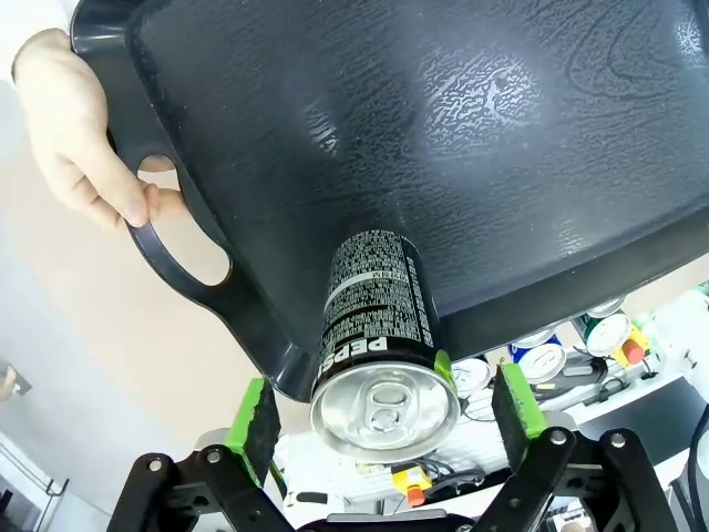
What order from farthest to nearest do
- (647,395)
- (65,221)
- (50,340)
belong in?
1. (50,340)
2. (647,395)
3. (65,221)

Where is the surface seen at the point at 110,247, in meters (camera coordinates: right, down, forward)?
(-0.318, -0.028, 0.458)

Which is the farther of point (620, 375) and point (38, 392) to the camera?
point (38, 392)

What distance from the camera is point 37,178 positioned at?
0.408 m

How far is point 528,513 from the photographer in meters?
0.069

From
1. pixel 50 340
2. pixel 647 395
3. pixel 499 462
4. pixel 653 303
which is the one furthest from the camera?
pixel 50 340

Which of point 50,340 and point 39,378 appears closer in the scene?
point 50,340

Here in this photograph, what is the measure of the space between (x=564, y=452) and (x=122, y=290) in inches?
21.79

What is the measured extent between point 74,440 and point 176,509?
321.0 cm

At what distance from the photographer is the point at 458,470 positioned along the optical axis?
902 mm

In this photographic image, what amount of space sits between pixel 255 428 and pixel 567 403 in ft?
2.896

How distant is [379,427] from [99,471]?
3.497 metres

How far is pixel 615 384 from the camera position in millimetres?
752

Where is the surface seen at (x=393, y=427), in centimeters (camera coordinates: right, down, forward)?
(1.4, 5.3, 12.8)

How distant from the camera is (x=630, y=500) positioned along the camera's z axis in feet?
0.216

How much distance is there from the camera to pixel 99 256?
466 mm

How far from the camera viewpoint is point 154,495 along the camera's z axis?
0.084m

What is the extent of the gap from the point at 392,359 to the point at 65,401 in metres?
2.808

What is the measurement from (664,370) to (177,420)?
972 millimetres

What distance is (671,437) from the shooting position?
0.765 metres

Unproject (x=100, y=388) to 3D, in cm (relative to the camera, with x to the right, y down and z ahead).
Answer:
(-146.0, 68.6, 192.4)

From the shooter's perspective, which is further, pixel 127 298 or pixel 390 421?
pixel 127 298

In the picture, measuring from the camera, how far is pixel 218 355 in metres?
0.541
